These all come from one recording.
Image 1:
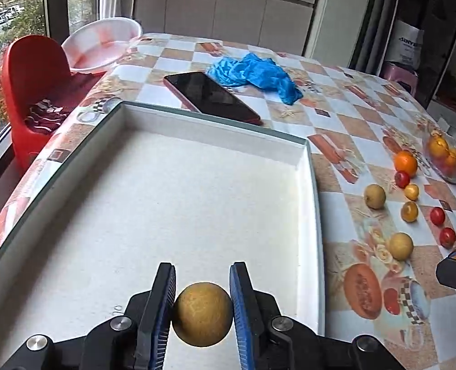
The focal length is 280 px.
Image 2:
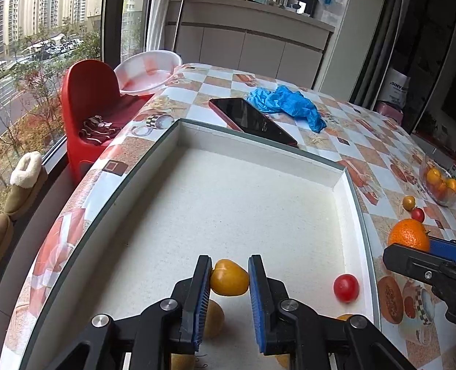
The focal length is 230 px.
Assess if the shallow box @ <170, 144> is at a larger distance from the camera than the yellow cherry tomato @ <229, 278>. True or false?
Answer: true
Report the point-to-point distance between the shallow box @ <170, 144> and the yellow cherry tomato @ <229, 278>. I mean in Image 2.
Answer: about 18.3 centimetres
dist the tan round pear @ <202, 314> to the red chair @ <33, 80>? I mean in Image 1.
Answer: about 94.7 centimetres
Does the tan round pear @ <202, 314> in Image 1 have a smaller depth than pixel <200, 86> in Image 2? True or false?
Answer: true
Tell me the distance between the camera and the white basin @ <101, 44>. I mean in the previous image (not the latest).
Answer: about 115.0 centimetres
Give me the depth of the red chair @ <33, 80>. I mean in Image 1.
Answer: about 69.8 centimetres
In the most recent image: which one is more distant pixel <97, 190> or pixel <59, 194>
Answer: pixel <59, 194>
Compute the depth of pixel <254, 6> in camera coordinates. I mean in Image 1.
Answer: about 139.4 centimetres
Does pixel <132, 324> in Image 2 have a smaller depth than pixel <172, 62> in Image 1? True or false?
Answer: true
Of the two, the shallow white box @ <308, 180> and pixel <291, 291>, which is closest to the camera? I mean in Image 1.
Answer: pixel <291, 291>
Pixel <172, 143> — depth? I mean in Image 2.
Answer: about 25.6 centimetres
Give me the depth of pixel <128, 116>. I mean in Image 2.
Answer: about 80.0 centimetres
